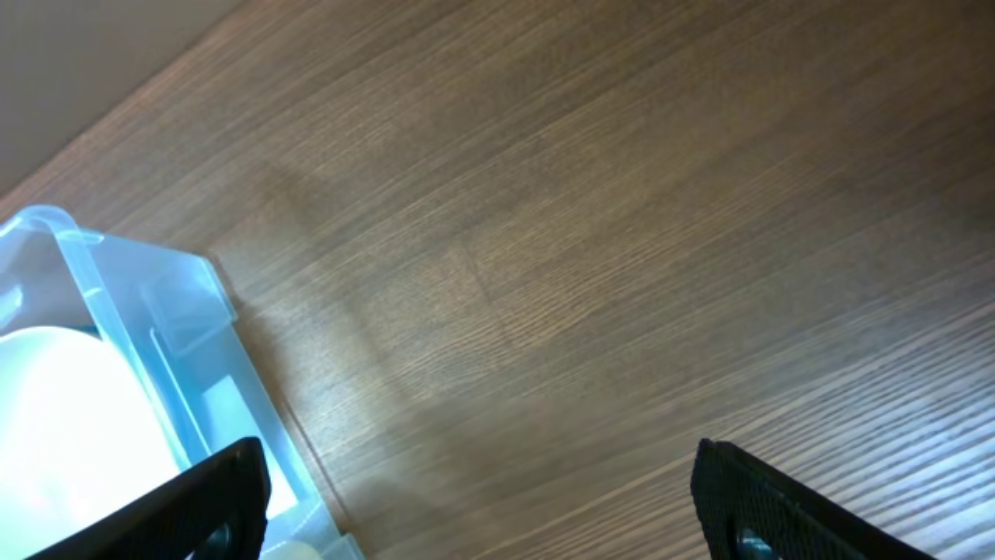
In this image, how far are the gripper's fingertips from the container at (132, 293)?
Answer:
341 millimetres
